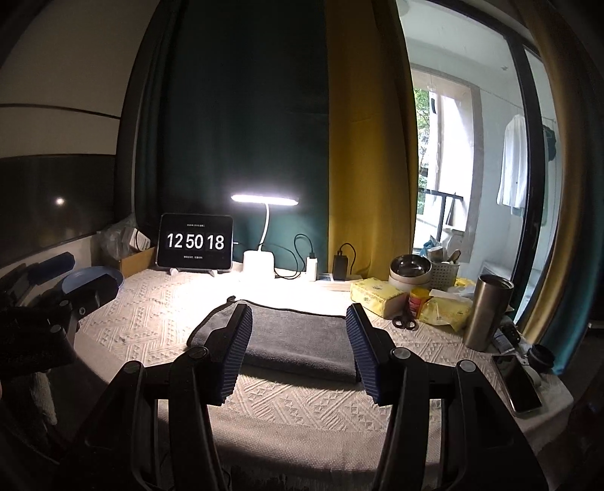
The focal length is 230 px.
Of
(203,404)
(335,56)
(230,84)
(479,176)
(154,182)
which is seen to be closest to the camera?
(203,404)

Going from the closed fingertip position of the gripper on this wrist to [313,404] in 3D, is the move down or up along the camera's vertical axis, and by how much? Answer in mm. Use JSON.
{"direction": "down", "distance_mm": 184}

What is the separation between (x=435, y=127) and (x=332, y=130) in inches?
87.41

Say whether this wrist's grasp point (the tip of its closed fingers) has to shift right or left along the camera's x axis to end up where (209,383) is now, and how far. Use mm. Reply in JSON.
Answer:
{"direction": "left", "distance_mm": 32}

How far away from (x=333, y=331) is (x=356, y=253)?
0.320 meters

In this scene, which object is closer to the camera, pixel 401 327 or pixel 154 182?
pixel 401 327

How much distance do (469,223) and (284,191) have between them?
2131mm

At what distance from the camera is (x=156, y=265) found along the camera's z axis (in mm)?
674

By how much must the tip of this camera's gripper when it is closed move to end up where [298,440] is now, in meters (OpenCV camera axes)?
(-0.001, 0.198, 0.081)

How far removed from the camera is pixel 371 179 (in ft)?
2.012

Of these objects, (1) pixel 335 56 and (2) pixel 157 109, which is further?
(2) pixel 157 109

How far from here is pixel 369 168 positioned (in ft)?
1.990

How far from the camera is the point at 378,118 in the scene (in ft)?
1.779

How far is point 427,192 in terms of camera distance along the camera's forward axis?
6.948 ft

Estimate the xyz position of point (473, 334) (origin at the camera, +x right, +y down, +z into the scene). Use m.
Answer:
(0.359, 0.179, 0.355)

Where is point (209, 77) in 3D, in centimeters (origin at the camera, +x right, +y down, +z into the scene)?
(-30.2, -57.1, 58.6)

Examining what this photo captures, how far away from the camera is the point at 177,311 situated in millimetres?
461

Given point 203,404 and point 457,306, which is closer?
point 203,404

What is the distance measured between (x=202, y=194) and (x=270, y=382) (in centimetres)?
62.3

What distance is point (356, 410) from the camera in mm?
260

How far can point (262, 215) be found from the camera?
2.370ft

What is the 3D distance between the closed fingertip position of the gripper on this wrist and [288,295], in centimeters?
49.5

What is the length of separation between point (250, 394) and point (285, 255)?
0.490 m

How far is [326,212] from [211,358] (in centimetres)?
64.5

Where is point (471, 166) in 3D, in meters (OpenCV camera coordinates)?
(1.710, -0.804, 1.741)

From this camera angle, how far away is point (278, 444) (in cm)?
20.2

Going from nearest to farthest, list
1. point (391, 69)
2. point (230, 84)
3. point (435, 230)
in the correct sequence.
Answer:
point (391, 69) < point (230, 84) < point (435, 230)
